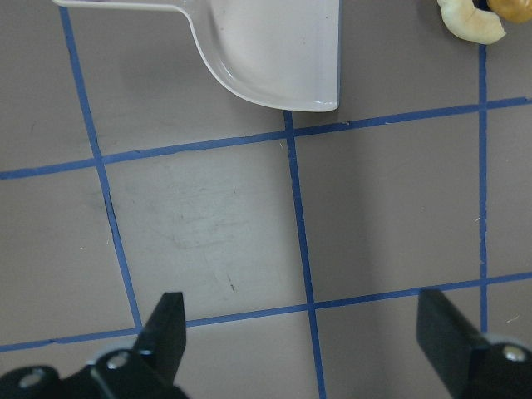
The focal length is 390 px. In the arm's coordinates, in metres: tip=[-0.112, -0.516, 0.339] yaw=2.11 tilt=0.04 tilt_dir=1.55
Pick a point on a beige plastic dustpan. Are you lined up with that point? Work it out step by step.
Beige plastic dustpan: at (270, 50)
Where the gripper would land: (277, 167)
Error right in the image ≈ -0.007 m
Error up in the image ≈ 0.139 m
Image right, in the arm's axes = (cos(yaw), sin(yaw)) = (cos(2.11), sin(2.11)) = (-0.513, 0.858)
Image up, in the arm's axes = (-sin(yaw), cos(yaw)) = (-0.858, -0.513)
Move = error right × image right + error up × image up = -0.007 × (-0.513, 0.858) + 0.139 × (-0.858, -0.513) = (-0.116, -0.077) m
Target = tip + move = (-0.112, -0.516) + (-0.116, -0.077) = (-0.228, -0.593) m
Distance to move = √((-0.116)² + (-0.077)²) = 0.139 m
Lined up (within 0.02 m)? 0.139 ≥ 0.02, so no
